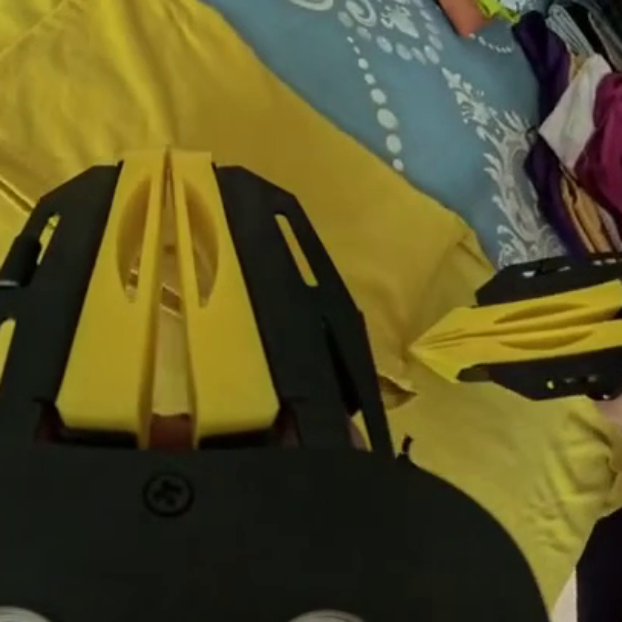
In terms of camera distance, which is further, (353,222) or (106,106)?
(353,222)

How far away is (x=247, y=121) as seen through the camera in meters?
0.32

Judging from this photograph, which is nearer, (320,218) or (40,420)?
(40,420)

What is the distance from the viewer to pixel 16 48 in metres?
0.20

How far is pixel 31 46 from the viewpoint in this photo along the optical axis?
0.697 ft

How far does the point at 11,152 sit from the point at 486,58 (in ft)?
2.21

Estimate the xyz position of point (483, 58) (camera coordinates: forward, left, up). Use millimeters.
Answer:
(586, -294, 356)

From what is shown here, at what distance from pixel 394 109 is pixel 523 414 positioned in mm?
365

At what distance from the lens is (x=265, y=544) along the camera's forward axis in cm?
5.5

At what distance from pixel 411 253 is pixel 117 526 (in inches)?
14.72

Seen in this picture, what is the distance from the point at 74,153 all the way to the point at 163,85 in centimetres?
9.3

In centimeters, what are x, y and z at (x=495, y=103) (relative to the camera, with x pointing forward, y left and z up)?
(56.7, -28.5, 27.0)

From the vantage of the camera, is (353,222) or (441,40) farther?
(441,40)

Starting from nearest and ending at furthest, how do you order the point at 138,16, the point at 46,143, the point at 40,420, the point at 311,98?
the point at 40,420 < the point at 46,143 < the point at 138,16 < the point at 311,98

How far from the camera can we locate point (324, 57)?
1.256 feet

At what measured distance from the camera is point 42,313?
69mm

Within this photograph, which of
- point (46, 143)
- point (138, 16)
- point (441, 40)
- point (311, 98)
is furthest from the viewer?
point (441, 40)

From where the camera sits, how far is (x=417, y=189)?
0.42 metres

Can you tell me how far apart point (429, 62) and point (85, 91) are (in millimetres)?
435

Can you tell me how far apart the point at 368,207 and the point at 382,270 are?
0.181 ft

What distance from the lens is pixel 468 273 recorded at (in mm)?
445

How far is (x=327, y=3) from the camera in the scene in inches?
15.95

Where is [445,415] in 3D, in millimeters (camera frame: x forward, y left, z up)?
(410, -126, -100)
